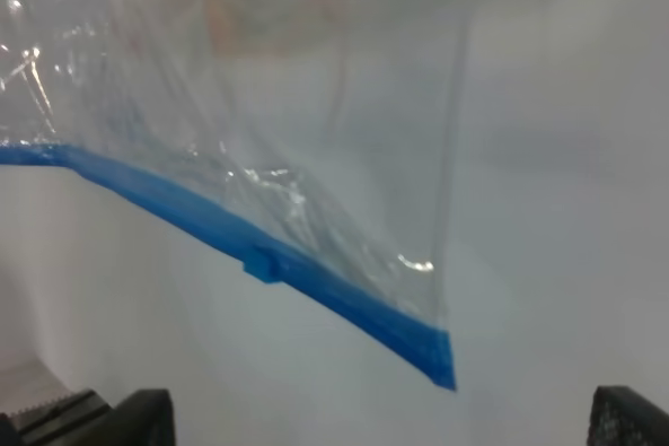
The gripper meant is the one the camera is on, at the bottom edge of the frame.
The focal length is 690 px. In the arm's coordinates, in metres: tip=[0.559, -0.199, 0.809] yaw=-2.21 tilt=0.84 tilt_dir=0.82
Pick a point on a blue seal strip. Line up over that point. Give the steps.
Blue seal strip: at (387, 331)
Where the gripper would land: (603, 311)
Offset right in the picture ~ -0.076 m
Offset up in the picture ~ -0.032 m
Picture right, in the arm's axes = (cos(yaw), sin(yaw)) = (cos(-2.21), sin(-2.21)) = (-0.597, -0.803)
Picture up, in the arm's axes = (-sin(yaw), cos(yaw)) = (0.803, -0.597)
Move = offset right * picture right + offset up * picture up = -0.076 * (-0.597, -0.803) + (-0.032) * (0.803, -0.597) = (0.020, 0.080) m
New position = tip + move = (0.559, -0.199) + (0.020, 0.080) = (0.579, -0.119) m
Length of the move = sqrt(0.020**2 + 0.080**2) = 0.082 m
Lined up to begin with (within 0.02 m)? 0.082 >= 0.02, so no
